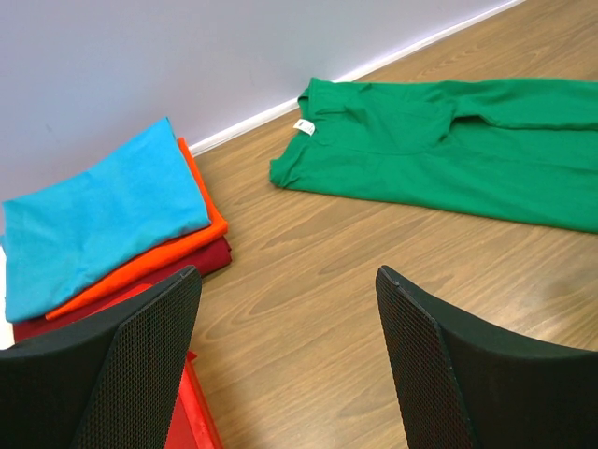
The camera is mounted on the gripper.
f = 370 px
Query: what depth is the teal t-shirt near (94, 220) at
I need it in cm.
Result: approximately 46.7 cm
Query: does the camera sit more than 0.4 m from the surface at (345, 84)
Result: yes
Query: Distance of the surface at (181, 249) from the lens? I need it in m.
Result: approximately 0.441 m
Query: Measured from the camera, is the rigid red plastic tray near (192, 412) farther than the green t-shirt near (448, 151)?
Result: no
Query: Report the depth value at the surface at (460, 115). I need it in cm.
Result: approximately 51.7 cm
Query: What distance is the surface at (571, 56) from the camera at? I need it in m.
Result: approximately 0.566 m
